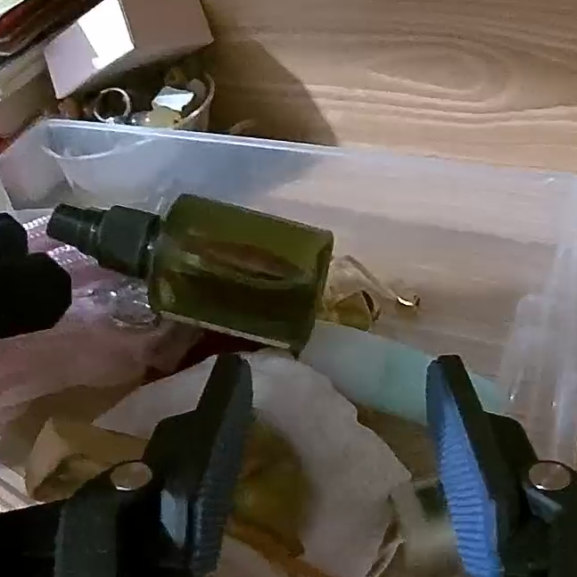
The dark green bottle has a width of 4 centimetres.
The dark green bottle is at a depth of 16 centimetres.
